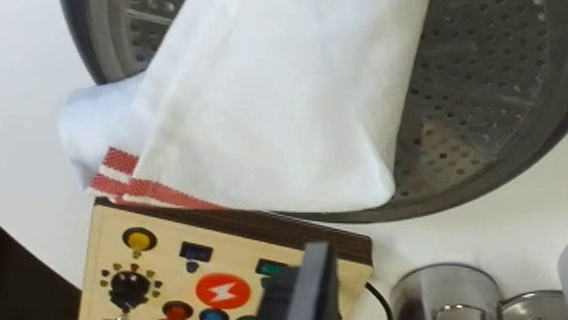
Where in the image can you see the cloth?
(308,54)
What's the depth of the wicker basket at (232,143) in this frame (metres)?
no wicker basket in view
